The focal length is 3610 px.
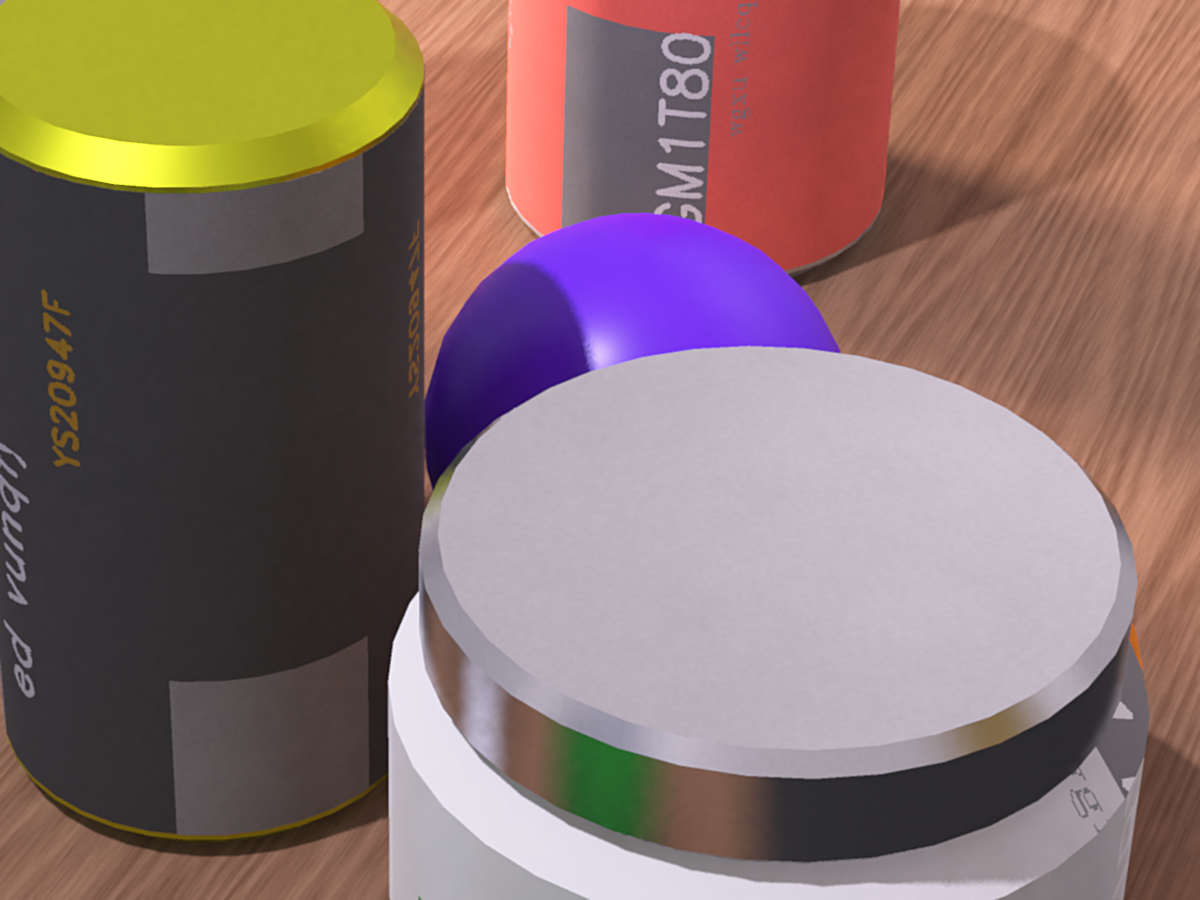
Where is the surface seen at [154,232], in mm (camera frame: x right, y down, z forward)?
(-60, -29, 483)

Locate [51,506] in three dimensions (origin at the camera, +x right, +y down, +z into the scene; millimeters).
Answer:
(-78, 8, 516)

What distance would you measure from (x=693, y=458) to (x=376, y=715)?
0.16 metres

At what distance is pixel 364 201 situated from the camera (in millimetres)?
494

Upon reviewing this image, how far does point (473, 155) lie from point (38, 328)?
0.765ft

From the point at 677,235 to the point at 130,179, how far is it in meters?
0.12

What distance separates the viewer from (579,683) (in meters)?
0.37

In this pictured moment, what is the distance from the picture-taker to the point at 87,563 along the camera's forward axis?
51.8 cm

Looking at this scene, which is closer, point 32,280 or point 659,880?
point 659,880

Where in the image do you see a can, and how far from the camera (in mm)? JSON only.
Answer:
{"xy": [208, 403], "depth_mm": 499}

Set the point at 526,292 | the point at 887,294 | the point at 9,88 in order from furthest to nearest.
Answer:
the point at 887,294
the point at 526,292
the point at 9,88

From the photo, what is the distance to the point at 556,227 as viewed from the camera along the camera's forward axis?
68.4cm

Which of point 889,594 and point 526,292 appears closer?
point 889,594

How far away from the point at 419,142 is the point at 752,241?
6.92 inches

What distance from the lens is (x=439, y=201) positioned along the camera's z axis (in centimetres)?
70.7

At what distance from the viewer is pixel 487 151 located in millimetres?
724

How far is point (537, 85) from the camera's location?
0.67 meters

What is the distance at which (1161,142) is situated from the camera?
2.410 feet
